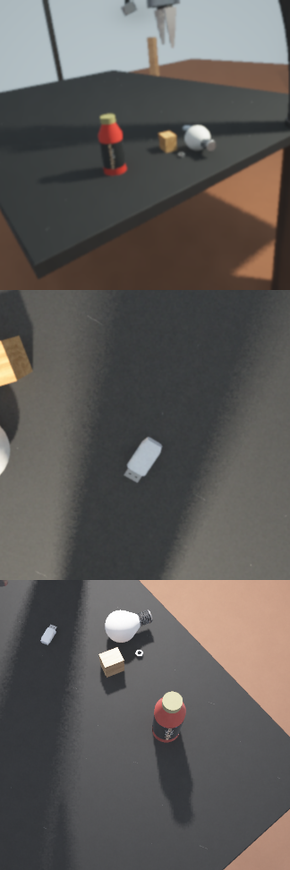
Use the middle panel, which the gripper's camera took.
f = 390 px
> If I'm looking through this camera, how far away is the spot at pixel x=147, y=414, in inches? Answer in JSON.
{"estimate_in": 13.1}
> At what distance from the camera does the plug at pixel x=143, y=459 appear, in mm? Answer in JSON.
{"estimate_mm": 335}
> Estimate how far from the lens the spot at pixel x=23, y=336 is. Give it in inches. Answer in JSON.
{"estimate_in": 12.4}
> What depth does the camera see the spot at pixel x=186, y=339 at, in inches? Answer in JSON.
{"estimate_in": 12.2}
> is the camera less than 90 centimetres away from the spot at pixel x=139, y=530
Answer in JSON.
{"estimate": true}
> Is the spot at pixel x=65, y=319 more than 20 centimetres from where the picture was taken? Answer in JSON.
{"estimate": true}
